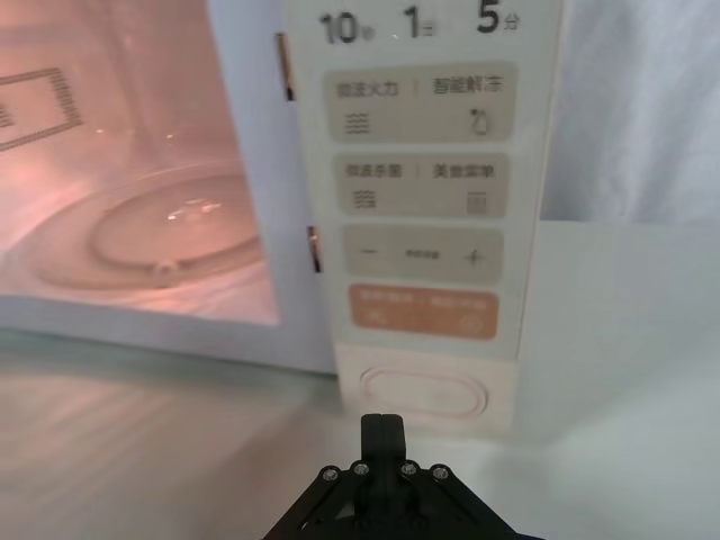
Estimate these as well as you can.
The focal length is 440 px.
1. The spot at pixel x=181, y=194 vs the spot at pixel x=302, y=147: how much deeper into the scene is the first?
26.8cm
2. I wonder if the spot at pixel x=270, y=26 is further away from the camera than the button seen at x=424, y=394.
No
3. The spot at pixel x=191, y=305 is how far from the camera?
27.0cm
